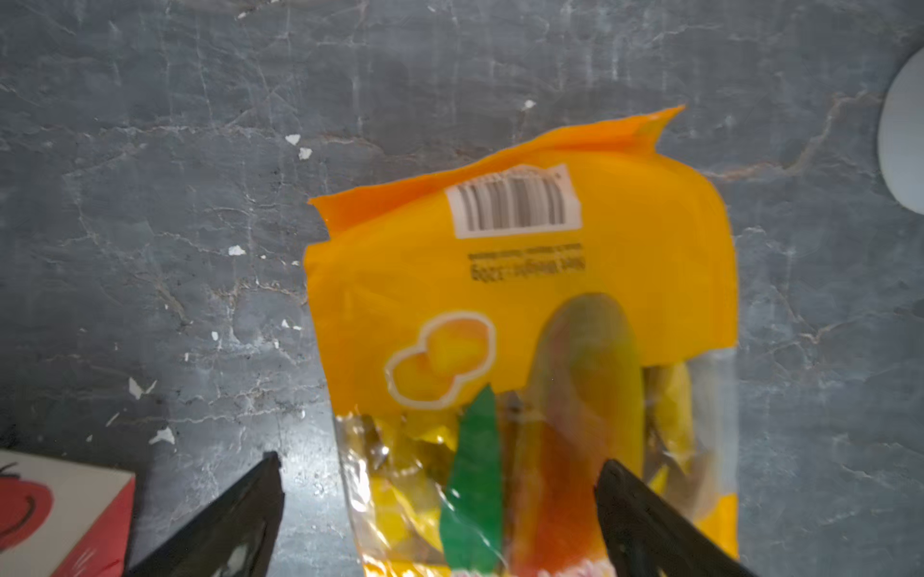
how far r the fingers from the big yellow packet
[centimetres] 5.4 cm
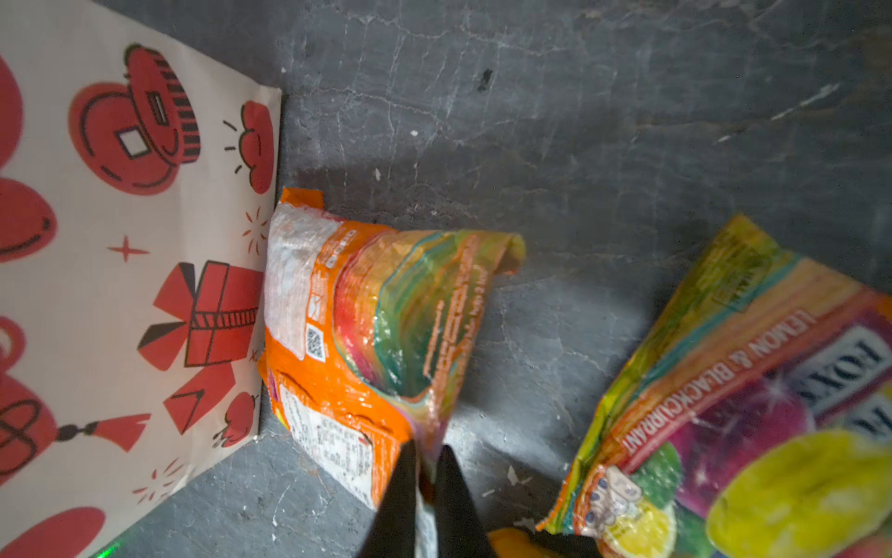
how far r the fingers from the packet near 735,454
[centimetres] 9.9 cm
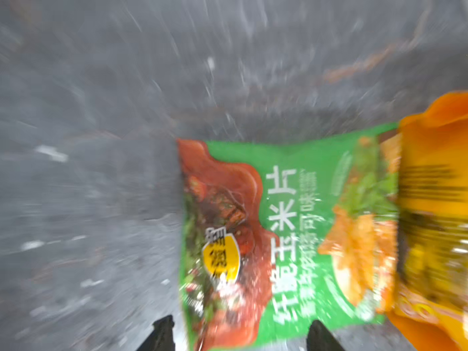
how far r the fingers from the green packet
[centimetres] 4.8 cm
